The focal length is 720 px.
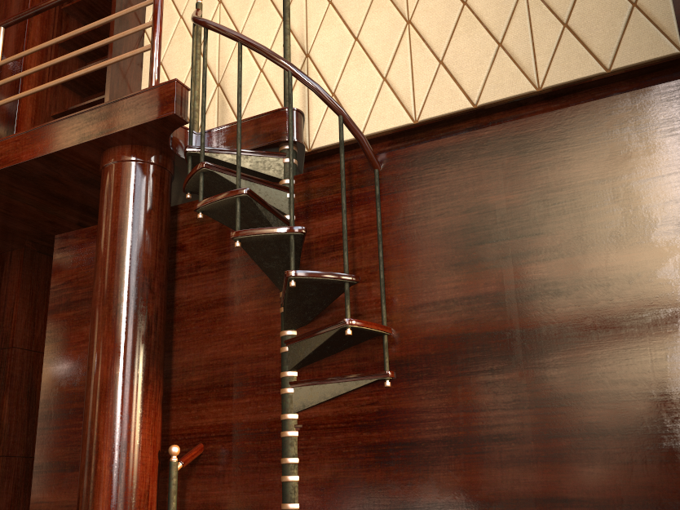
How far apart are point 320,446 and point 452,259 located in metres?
0.87

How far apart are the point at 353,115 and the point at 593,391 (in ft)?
6.53

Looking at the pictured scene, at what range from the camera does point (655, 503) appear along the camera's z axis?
2.20 m

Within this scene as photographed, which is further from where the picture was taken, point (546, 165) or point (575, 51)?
point (575, 51)

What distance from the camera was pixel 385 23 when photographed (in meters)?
3.86

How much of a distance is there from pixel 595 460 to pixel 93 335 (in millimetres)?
1944

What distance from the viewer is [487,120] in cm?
354

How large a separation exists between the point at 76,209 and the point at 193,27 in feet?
3.86

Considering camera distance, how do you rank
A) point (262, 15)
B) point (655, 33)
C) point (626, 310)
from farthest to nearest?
point (262, 15) > point (655, 33) > point (626, 310)

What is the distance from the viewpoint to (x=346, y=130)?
12.4 ft

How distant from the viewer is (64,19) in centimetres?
483

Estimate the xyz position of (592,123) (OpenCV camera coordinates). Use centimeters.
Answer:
(90, -47, 262)

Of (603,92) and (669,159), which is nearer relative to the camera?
(669,159)

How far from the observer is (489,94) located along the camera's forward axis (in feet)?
11.4

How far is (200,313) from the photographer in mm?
3179

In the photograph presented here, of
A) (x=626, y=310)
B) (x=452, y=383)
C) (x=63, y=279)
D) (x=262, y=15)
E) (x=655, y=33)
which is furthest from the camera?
(x=262, y=15)

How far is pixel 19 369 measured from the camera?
163 inches

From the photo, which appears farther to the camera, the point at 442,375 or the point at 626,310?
the point at 442,375

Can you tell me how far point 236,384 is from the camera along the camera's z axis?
118 inches

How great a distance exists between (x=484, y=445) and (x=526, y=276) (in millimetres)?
608

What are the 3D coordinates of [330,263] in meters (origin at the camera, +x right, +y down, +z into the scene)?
(-0.04, 0.04, 2.95)

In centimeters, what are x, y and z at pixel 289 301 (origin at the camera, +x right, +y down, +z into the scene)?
(-19, 18, 274)

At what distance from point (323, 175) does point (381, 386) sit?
94 centimetres
